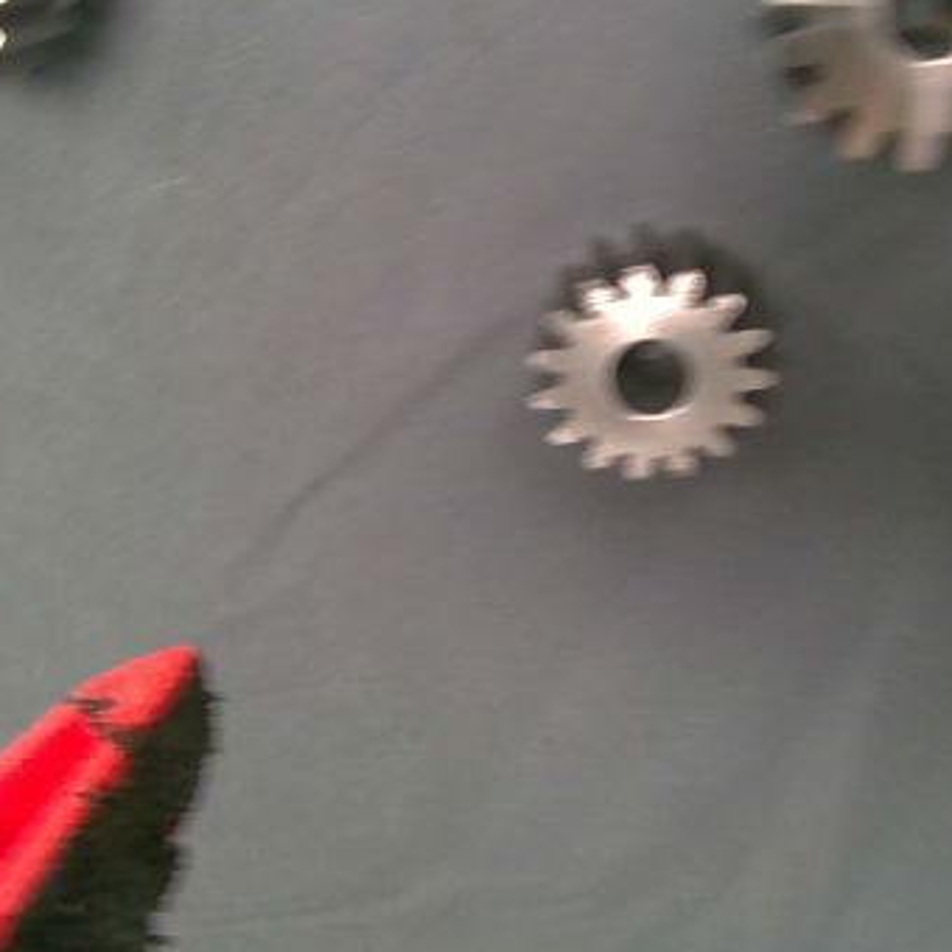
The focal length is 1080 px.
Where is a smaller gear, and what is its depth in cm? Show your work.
Location: (653, 371)
Edge pixels: (561, 311), (738, 429)
Span in pixels = √((738 − 561)² + (429 − 311)²) = 213 px
Actual span ≈ 3.8 cm
Distance = focal length × actual span ÷ span in pixels = 1080 × 3.8 ÷ 213 = 19.3 cm
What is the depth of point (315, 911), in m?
0.292
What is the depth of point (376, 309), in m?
0.212
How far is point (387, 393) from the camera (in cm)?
21.9
